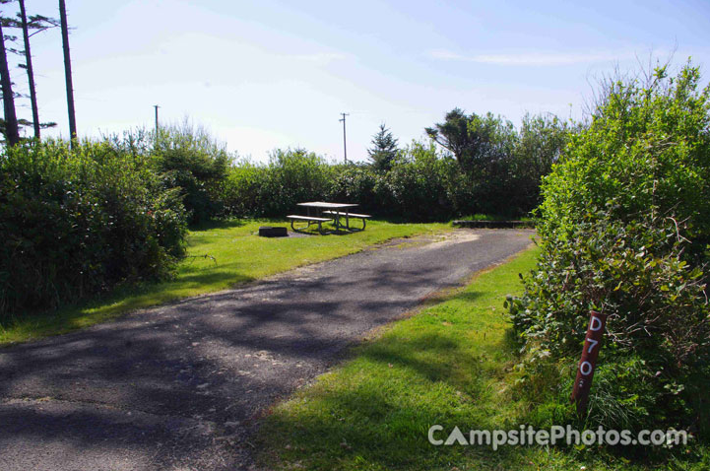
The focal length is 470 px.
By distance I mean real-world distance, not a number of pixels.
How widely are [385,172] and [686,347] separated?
18.7 m

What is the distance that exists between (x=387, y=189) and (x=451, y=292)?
44.5 ft

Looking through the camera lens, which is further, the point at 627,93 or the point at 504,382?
the point at 627,93

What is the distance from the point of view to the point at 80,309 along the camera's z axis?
7008 mm

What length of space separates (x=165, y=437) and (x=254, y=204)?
18.7 meters

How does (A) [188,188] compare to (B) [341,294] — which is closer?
(B) [341,294]

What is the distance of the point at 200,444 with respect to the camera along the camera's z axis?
3.12 m

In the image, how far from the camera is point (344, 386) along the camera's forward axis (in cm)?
393

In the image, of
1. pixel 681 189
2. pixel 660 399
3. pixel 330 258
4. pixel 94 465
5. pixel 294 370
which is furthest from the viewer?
pixel 330 258

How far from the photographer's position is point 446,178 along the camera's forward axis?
1970 centimetres

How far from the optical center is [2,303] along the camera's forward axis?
6.89 meters

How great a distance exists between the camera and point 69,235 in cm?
771

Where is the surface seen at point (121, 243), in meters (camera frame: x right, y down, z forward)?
(-4.27, 0.15, 8.57)

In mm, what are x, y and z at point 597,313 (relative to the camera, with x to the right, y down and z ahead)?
(1670, 539, 3228)

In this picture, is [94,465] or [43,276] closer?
[94,465]

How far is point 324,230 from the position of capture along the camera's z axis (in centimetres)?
1563

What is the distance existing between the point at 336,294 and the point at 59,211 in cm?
471

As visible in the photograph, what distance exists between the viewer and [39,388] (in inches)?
157

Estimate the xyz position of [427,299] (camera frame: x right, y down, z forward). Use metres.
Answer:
(1.07, 0.93, 6.88)

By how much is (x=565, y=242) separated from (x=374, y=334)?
2.24 metres

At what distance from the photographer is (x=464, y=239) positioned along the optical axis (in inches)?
544

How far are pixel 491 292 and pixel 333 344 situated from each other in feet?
9.91

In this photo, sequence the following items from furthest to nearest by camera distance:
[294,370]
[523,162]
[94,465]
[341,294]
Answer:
[523,162]
[341,294]
[294,370]
[94,465]
